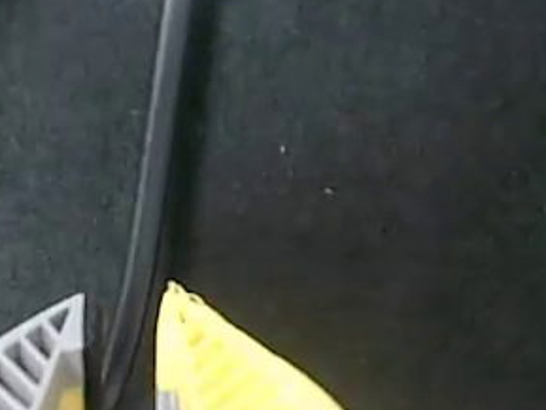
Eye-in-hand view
In camera coordinates, the spot at [427, 6] has a depth of 14.3cm.
The spot at [369, 218] has a depth from the camera of 14.4cm.
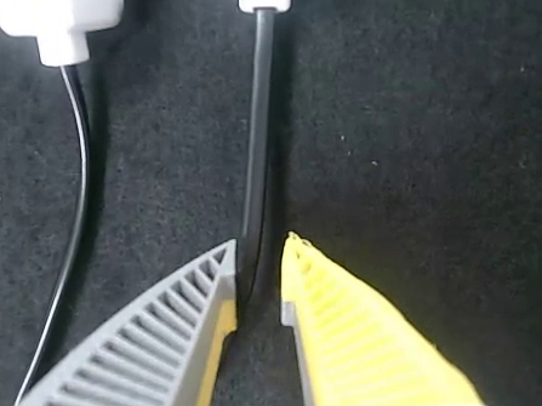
In camera coordinates, the spot at [383, 135] has a depth of 13.5cm.
The spot at [530, 160] has a depth from the camera of 12.9cm.
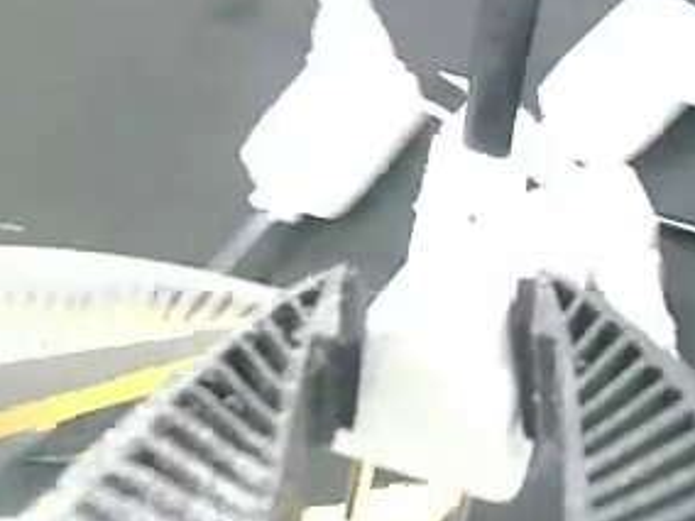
In camera coordinates, the spot at [671, 50] has a depth of 31.0cm.
The spot at [510, 446] has a depth from the camera of 12.6cm.
